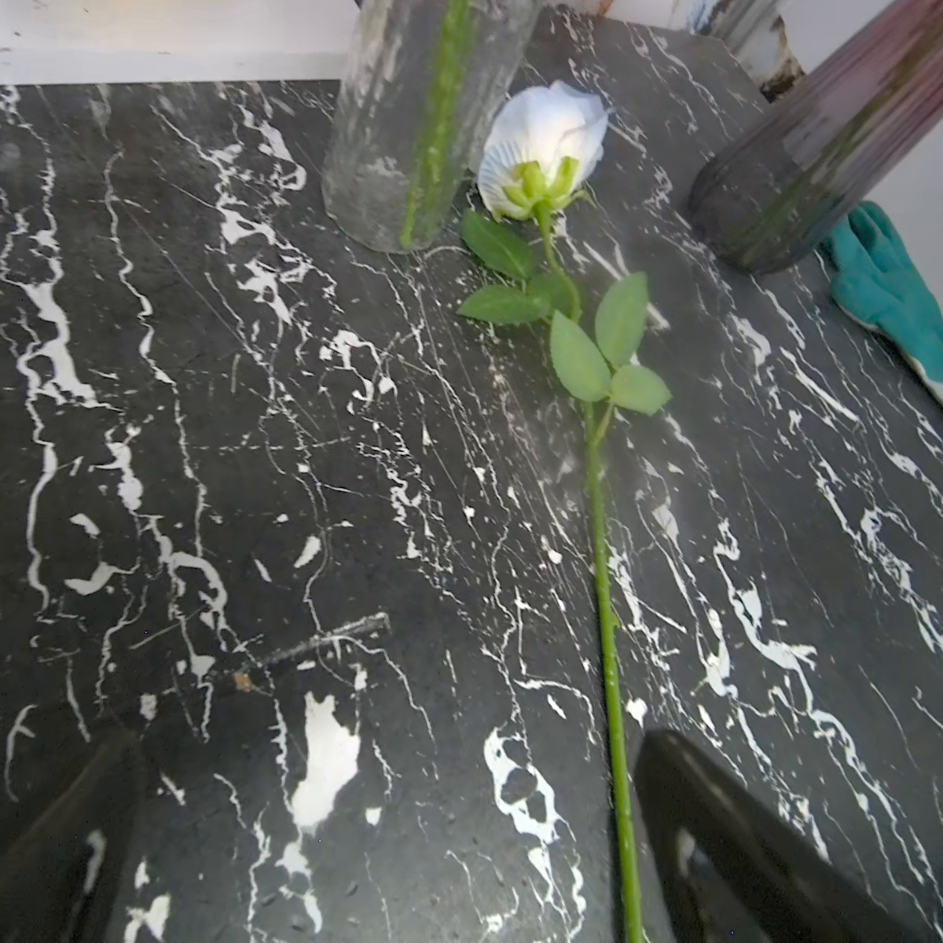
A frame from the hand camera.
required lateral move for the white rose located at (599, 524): Right.
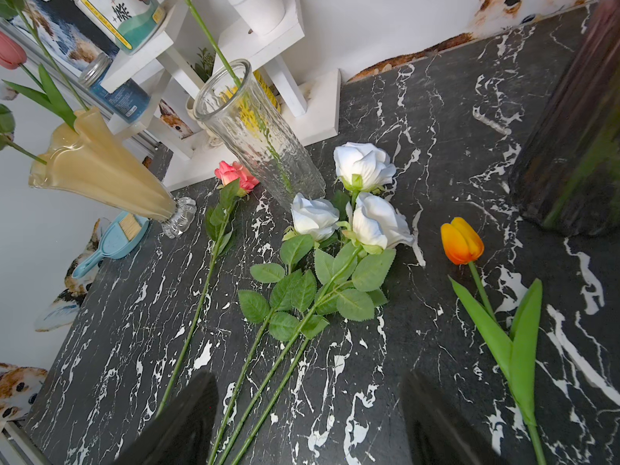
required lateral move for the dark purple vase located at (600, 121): Right.
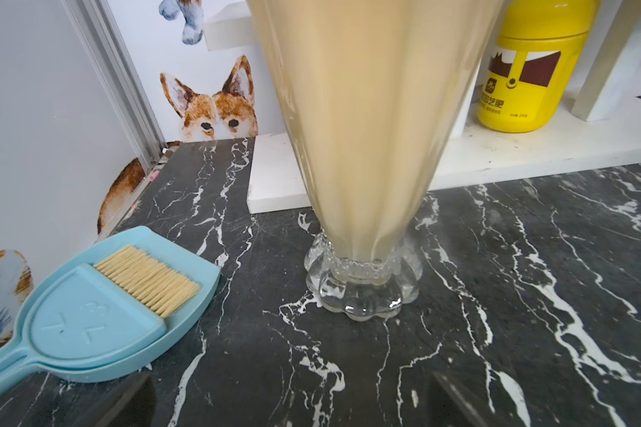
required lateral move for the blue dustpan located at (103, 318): Left.
